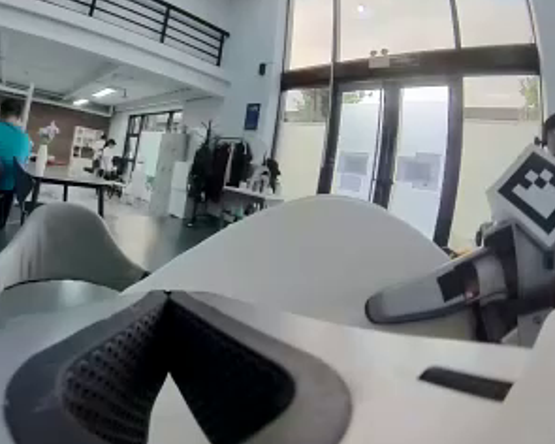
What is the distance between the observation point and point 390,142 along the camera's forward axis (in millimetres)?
3635

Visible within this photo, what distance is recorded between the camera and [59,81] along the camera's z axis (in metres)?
4.275

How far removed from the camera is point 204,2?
13.730 feet

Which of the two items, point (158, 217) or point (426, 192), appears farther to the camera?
point (158, 217)

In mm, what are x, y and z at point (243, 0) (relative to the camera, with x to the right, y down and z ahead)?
(-335, -4123, 4445)

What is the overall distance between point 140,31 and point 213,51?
1523mm

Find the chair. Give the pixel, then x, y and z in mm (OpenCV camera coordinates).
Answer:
(57,251), at (-703, 134, 763)

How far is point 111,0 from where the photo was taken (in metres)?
2.859

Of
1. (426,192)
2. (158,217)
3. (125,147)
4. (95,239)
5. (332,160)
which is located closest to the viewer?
(95,239)

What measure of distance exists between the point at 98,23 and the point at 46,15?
2.424 feet

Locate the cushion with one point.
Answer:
(315, 251)

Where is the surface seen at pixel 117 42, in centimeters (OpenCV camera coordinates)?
(-207.8, -250.0, 298.1)

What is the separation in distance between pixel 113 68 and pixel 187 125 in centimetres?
191.5

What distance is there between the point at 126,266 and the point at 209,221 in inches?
161.43

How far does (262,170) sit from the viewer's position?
13.517 ft

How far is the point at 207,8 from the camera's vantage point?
4.273 m

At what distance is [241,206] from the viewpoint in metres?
3.921

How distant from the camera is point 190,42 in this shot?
4.158 metres

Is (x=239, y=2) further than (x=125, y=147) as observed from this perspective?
No
